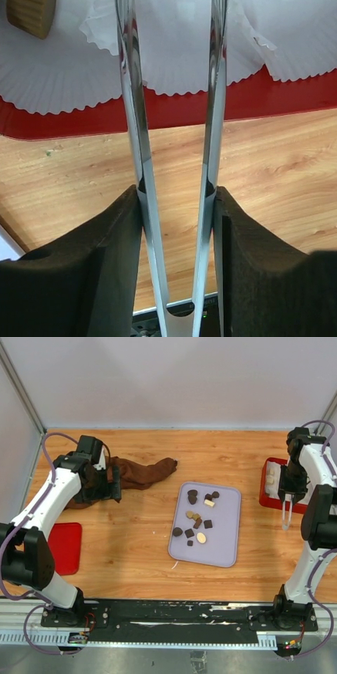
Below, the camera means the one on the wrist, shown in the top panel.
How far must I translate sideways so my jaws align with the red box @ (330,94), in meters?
right: 0.071
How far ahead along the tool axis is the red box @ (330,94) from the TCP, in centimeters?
3.9
